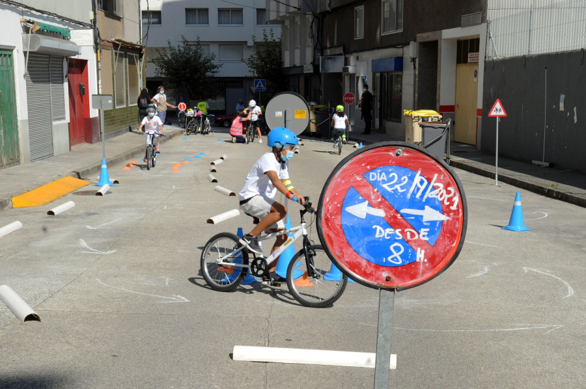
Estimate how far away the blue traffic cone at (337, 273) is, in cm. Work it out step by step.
Opposite edges: (331, 263), (354, 282)
Real size ~ 27.2 cm
Size in the image = sqrt((354 - 331)**2 + (282 - 263)**2) = 30 px
Focal length ~ 710 px
Distance from the camera = focal length * real size / size in the image = 710 * 27.2 / 30 = 643.7 cm
